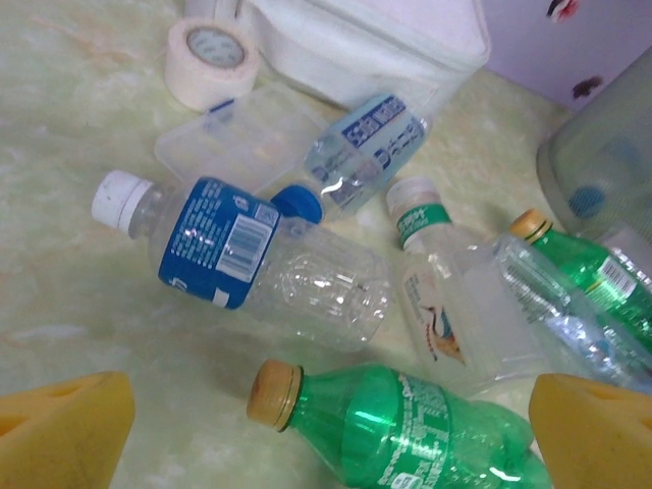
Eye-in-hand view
Input: What's the range from the camera to the blue label at (234, 245)?
A) 9 centimeters
B) 41 centimeters
C) 4 centimeters
D) 19 centimeters
Output: D
Input: What's the range from the camera to point (370, 379)?
A) 43 centimeters
B) 20 centimeters
C) 95 centimeters
Output: B
Input: What's the range from the camera to the orange cap at (274, 394)?
A) 26 centimeters
B) 13 centimeters
C) 37 centimeters
D) 18 centimeters
Output: D
Input: What's the range from the camera to point (32, 367)?
A) 36 centimeters
B) 70 centimeters
C) 10 centimeters
D) 19 centimeters
Output: D
Input: What's the range from the camera to point (557, 118)?
A) 111 centimeters
B) 55 centimeters
C) 157 centimeters
D) 79 centimeters
Output: B
Input: What's the range from the camera to point (538, 259)?
A) 58 centimeters
B) 15 centimeters
C) 30 centimeters
Output: C
Input: how far past point (117, 388) is point (180, 380), depth-wise
A) 21 centimeters
B) 36 centimeters
C) 12 centimeters
D) 61 centimeters
Output: C
Input: Tell me if point (389, 356) is nearer to the camera than 17 centimeters.
A) Yes
B) No
Output: B
